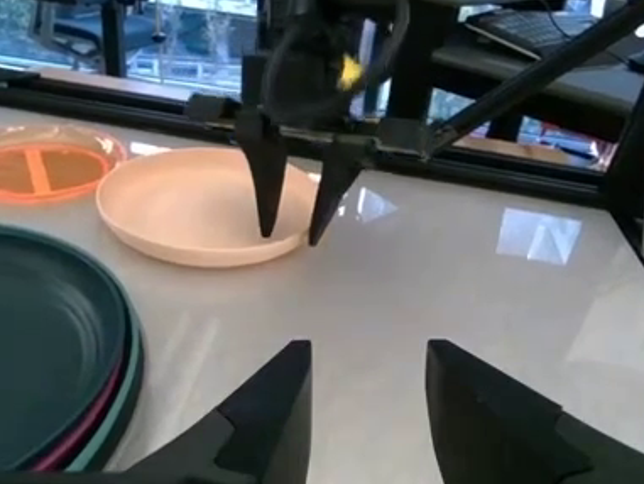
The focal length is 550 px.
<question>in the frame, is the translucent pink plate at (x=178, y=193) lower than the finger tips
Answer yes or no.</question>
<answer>no</answer>
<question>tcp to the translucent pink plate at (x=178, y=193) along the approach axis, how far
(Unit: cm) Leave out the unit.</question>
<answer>38.4</answer>
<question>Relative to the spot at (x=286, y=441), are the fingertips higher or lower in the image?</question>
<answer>higher</answer>
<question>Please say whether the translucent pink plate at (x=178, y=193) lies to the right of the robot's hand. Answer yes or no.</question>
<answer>no</answer>
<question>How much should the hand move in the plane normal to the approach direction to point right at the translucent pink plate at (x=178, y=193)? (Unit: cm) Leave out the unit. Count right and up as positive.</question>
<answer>[-13.4, -5.0]</answer>
